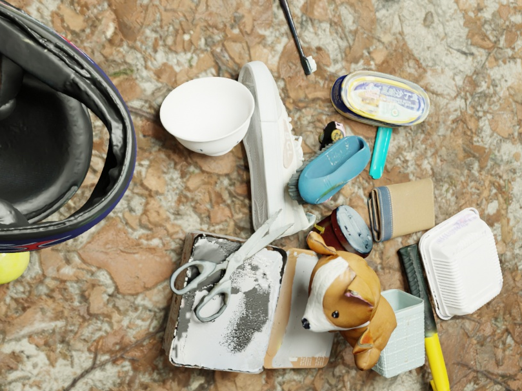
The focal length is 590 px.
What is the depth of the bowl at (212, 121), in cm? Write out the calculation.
Opposite edges: (159, 112), (253, 112)
Physical span ~ 12.2 cm
Apparent span = 253 - 159 = 94 px
Distance from the camera = focal length * physical span / apparent span = 590 * 12.2 / 94 = 76.6 cm
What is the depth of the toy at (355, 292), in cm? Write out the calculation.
Opposite edges: (312, 231), (369, 369)
Physical span ~ 20.0 cm
Apparent span = sqrt((369 - 312)**2 + (369 - 231)**2) = 149 px
Distance from the camera = focal length * physical span / apparent span = 590 * 20.0 / 149 = 79.2 cm
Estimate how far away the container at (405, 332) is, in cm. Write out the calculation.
Opposite edges: (399, 289), (388, 377)
Physical span ~ 14.2 cm
Apparent span = sqrt((399 - 388)**2 + (377 - 289)**2) = 89 px
Distance from the camera = focal length * physical span / apparent span = 590 * 14.2 / 89 = 94.1 cm
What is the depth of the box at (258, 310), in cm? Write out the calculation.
Opposite edges: (164, 334), (334, 334)
Physical span ~ 24.0 cm
Apparent span = 334 - 164 = 170 px
Distance from the camera = focal length * physical span / apparent span = 590 * 24.0 / 170 = 83.3 cm
